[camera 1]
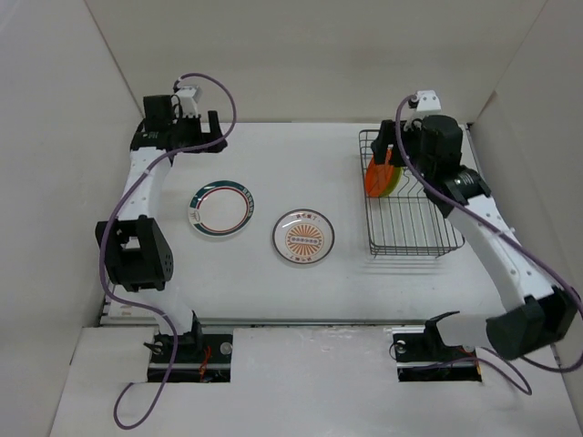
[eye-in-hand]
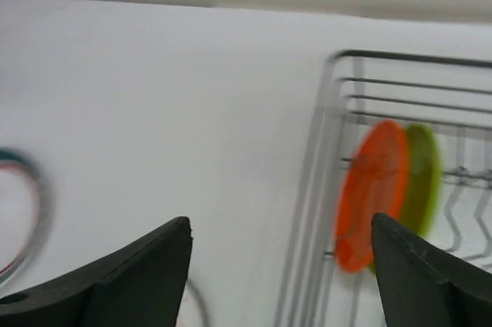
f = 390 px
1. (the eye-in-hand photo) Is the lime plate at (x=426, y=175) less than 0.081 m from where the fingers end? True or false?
False
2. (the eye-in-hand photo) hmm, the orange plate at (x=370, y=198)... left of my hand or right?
right
